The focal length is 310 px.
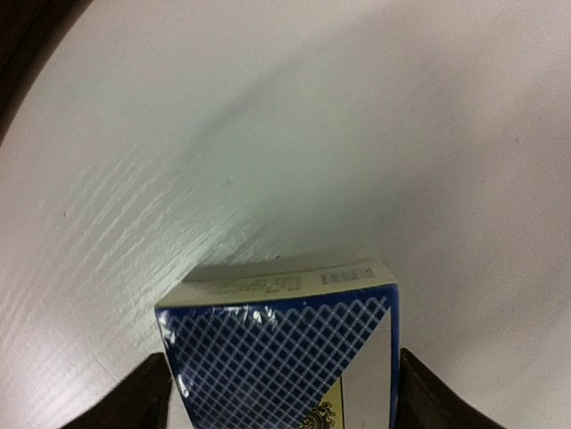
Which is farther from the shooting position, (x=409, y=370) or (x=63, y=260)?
(x=63, y=260)

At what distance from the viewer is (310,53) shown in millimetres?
87

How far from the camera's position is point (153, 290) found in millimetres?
98

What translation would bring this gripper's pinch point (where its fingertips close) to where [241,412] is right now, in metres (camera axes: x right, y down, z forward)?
(-0.010, 0.006, -0.016)

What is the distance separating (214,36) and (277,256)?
0.244 feet

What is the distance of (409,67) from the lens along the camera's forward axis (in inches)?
3.35

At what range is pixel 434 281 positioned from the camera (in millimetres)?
92

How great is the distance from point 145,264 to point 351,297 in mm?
68

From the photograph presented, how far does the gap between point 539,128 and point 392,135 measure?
64 millimetres

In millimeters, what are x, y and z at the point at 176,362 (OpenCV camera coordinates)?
(-29, 41, 76)

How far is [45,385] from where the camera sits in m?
0.109

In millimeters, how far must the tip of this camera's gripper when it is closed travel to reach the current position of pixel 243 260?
39

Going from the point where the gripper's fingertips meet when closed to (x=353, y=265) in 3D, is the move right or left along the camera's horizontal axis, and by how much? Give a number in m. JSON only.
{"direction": "right", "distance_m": 0.024}

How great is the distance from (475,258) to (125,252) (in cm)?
12.1

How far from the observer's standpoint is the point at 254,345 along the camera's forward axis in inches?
2.93

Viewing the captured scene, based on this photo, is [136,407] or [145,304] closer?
[136,407]

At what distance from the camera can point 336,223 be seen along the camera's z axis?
0.092 metres

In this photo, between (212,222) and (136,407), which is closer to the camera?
(136,407)

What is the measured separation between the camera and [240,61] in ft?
0.289

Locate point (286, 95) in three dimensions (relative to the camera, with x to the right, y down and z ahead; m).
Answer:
(0.002, -0.036, 0.089)

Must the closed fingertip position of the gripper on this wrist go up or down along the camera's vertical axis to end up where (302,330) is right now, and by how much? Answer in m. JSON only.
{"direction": "up", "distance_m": 0.023}

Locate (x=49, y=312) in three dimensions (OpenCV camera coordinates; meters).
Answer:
(-0.100, 0.042, 0.103)

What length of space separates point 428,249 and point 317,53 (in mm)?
72

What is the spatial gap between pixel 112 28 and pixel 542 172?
0.558 ft

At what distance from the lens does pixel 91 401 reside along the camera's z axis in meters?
0.107
